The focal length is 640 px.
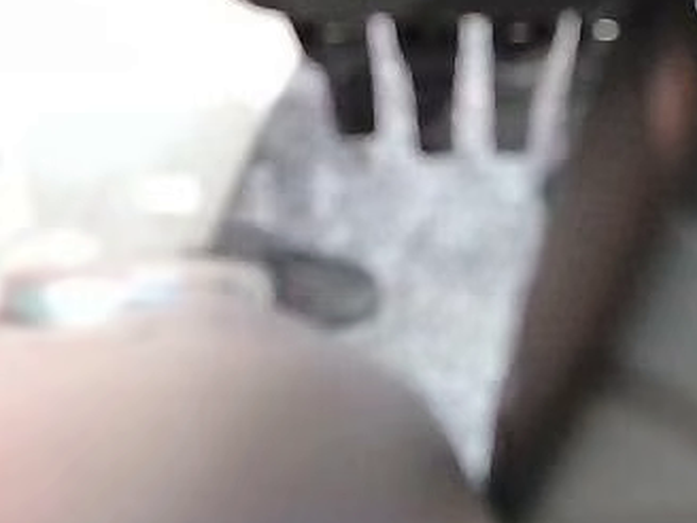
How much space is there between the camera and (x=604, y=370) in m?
0.067

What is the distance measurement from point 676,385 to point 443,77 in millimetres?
95

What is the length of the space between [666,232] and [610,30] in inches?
1.40

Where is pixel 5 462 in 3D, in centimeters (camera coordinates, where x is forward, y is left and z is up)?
(10.8, 4.9, -2.9)

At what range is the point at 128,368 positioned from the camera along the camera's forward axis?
0.128 meters

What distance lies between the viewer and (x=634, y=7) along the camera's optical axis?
56mm

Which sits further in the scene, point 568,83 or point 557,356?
point 568,83

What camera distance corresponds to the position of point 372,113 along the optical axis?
5.87 inches

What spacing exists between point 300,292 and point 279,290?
0.058ft

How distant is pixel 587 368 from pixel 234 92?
541 mm

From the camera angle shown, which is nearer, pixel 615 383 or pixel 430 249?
pixel 615 383

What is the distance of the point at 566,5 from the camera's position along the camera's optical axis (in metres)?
0.063

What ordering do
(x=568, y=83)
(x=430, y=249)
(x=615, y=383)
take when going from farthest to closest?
1. (x=430, y=249)
2. (x=568, y=83)
3. (x=615, y=383)

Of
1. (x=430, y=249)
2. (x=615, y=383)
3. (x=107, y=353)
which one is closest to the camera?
(x=615, y=383)

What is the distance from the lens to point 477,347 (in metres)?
0.580

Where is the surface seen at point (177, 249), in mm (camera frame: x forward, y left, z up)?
(572, 138, 11)

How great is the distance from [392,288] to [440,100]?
435 mm

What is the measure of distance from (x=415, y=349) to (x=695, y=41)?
54.4cm

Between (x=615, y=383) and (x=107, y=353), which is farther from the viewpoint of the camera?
(x=107, y=353)

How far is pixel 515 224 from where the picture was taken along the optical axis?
1.890 ft

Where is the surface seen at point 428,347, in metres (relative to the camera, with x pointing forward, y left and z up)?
(0.581, -0.073, -0.078)

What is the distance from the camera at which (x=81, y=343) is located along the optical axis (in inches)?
5.50

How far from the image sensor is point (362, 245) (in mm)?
581
